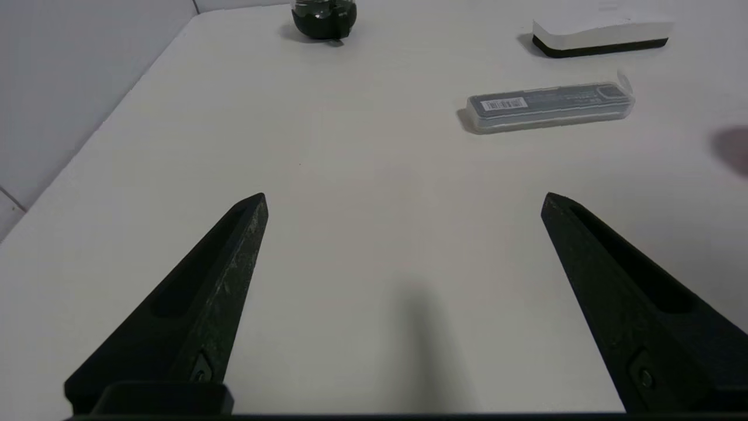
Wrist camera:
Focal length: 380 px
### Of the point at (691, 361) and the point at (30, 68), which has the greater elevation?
The one that's higher is the point at (691, 361).

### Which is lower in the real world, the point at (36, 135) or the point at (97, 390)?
Of the point at (36, 135) and the point at (97, 390), the point at (36, 135) is lower.

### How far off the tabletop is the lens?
The camera is 7.1 in above the tabletop.

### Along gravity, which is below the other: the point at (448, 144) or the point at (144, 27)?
The one that's lower is the point at (448, 144).

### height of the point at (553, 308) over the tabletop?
The point at (553, 308) is 0.0 in above the tabletop.

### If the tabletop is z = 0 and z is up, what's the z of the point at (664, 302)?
Relative to the tabletop, the height of the point at (664, 302) is 4.2 in.

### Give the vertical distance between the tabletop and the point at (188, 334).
Measured up from the tabletop, the point at (188, 334) is at 4.6 in.

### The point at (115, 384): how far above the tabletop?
Relative to the tabletop, the height of the point at (115, 384) is 4.8 in.

